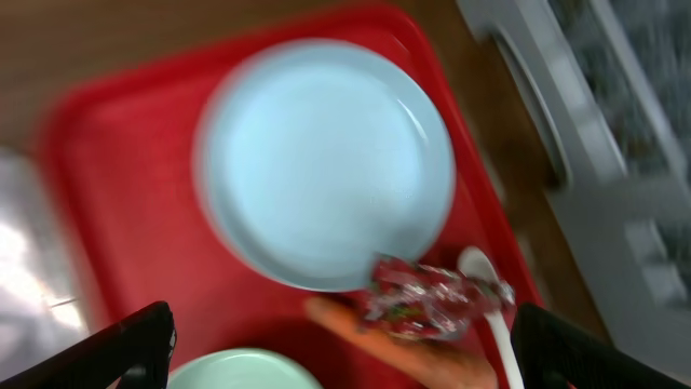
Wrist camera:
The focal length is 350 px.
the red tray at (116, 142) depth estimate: 10.0 in
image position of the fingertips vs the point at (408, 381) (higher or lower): Higher
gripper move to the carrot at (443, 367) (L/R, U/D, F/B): Right: 2.7 in, then down: 5.5 in, then forward: 3.7 in
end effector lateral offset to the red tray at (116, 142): Left: 6.6 in
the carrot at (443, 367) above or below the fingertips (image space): Below
